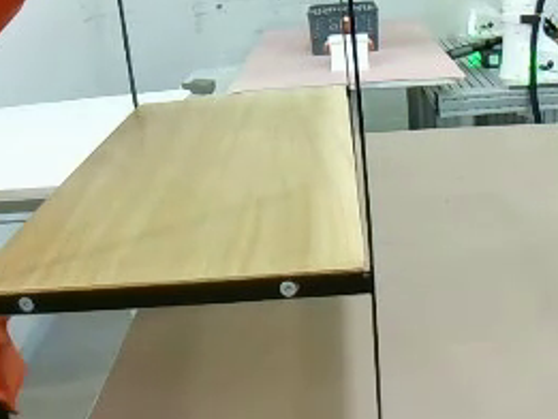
1. what is distance of the spot at (x=3, y=82) to the camera
Approximately 2.36 meters
2. Find the distance between the spot at (x=88, y=219) and the camera.
Approximately 0.44 meters
3. Give the depth of the spot at (x=210, y=54) relative to the camera.
Approximately 3.66 meters
4. How much is the distance from the spot at (x=125, y=142) to the spot at (x=3, y=82)?
Approximately 1.96 meters
5. Estimate the distance from the camera to the spot at (x=497, y=78).
Approximately 2.14 meters
6. How far away from the viewer does the spot at (x=255, y=37) sit?
Approximately 3.63 meters
7. depth from camera for the spot at (x=385, y=60)
Approximately 2.15 meters
8. Could you estimate how far the spot at (x=125, y=142) is from the camera?
Approximately 0.60 meters
